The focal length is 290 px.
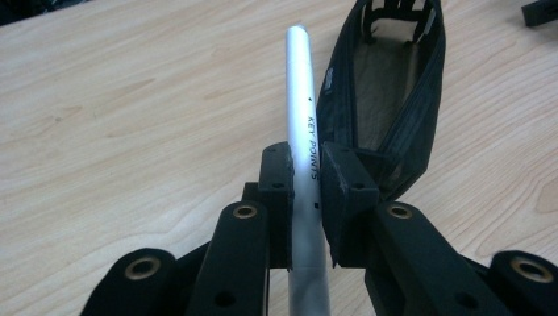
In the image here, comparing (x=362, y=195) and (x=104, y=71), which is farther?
(x=104, y=71)

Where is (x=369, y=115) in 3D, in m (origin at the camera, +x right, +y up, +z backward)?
(0.078, 0.037, -0.246)

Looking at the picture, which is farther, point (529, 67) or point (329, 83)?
point (529, 67)

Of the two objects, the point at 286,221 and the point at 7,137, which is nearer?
the point at 286,221

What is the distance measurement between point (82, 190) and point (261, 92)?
6.65 inches

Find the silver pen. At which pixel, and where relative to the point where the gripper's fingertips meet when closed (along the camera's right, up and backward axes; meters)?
(303,124), offset (0.002, 0.023, -0.018)

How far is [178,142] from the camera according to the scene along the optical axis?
242 millimetres

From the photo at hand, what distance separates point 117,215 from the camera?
20.9 centimetres

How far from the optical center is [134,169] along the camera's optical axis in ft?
0.754

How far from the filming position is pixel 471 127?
23.7cm

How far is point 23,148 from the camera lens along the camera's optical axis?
247 mm

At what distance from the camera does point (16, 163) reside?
238mm

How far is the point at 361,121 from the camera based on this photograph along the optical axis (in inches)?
9.54

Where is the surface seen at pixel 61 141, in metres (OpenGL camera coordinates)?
(-0.191, 0.015, -0.248)

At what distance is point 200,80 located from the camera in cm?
28.2

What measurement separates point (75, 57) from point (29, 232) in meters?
0.201

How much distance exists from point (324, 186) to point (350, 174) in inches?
0.65

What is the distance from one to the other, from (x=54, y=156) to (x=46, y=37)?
188 mm
